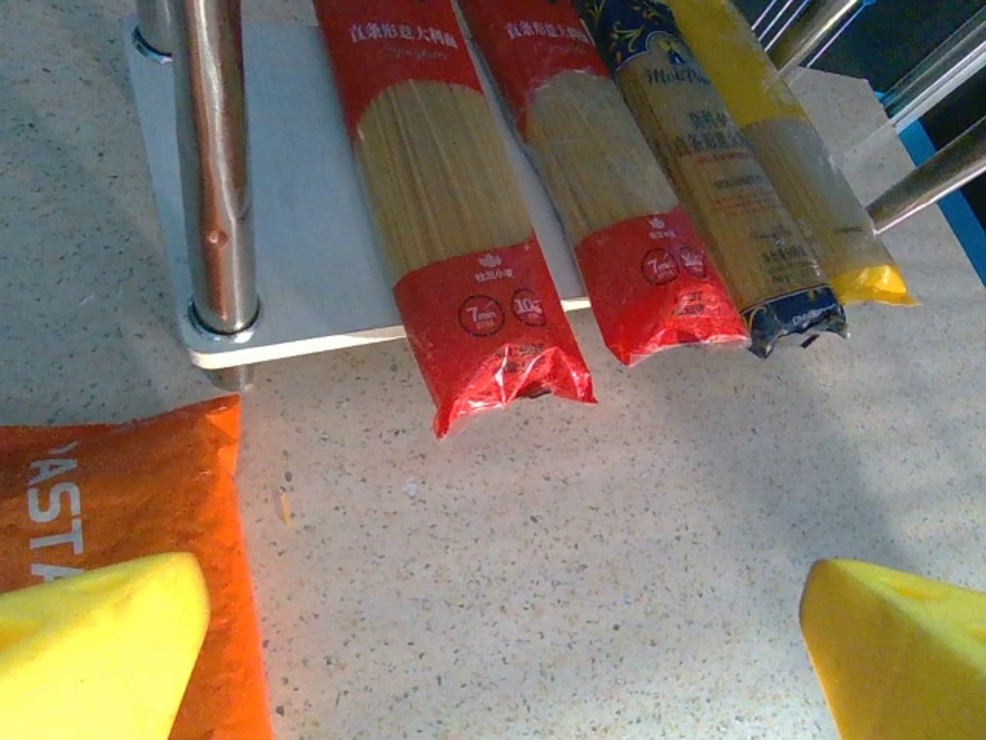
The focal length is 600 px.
Input: By how much should the gripper move forward to bring its tips level with the red pack at (658, 296)? A rough figure will do.
Output: about 230 mm
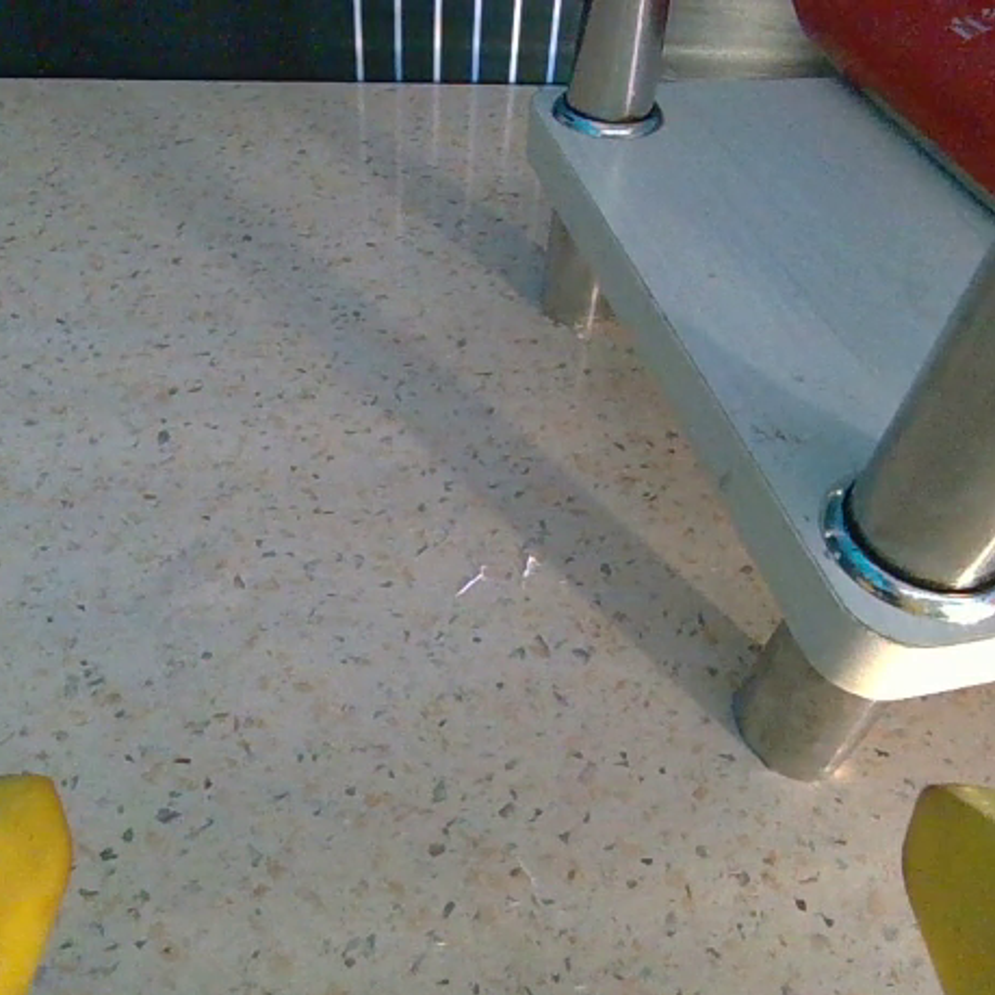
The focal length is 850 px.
Input: By how much should the gripper move forward to bring its tips level with the red bag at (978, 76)? A rough figure will do.
Output: about 179 mm
